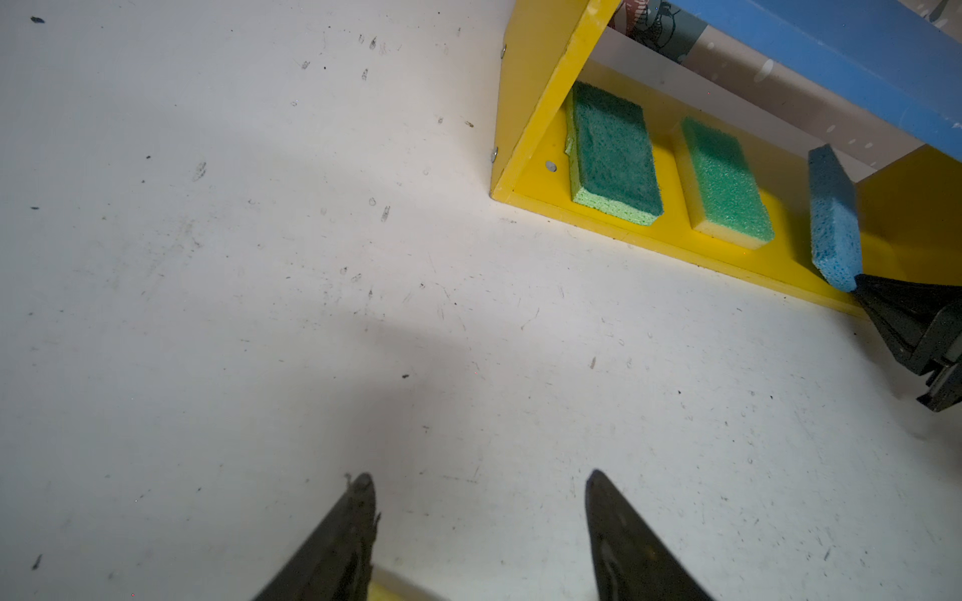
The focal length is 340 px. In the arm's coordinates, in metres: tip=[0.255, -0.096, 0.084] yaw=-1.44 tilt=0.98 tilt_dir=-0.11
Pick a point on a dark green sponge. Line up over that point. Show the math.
Dark green sponge: pixel (613, 151)
Going straight down, the gripper lands at: (424, 482)
Gap right in the image ≈ 0.126 m
Gap up in the image ≈ 0.210 m
Image right, in the arm's axes = (cos(yaw), sin(yaw)) = (cos(-1.44), sin(-1.44)) = (0.130, -0.991)
Image up, in the arm's axes = (-sin(yaw), cos(yaw)) = (0.991, 0.130)
Move = gap right × image right + gap up × image up = 0.126 × (0.130, -0.991) + 0.210 × (0.991, 0.130) = (0.224, -0.098) m
Goal = tip + move = (0.255, -0.096) + (0.224, -0.098) = (0.479, -0.194) m
Length of the move = √(0.224² + (-0.098)²) = 0.244 m
Lined up to begin with (within 0.02 m)? 0.244 ≥ 0.02, so no
